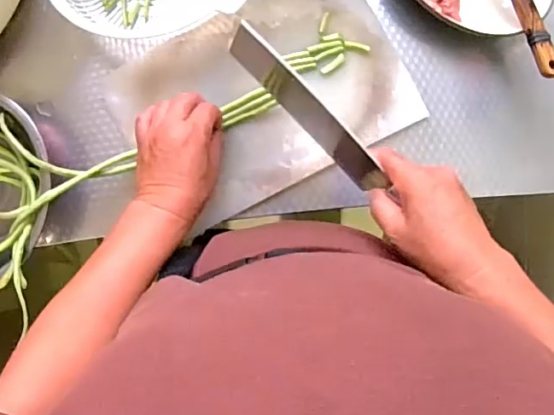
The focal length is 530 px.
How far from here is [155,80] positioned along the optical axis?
525 millimetres

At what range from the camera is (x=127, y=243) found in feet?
1.361

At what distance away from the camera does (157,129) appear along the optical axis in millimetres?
452

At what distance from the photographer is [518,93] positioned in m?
0.567

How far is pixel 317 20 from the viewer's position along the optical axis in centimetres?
52.7

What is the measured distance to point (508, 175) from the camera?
562mm

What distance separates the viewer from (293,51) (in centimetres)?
52.9

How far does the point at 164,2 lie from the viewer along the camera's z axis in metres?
0.524
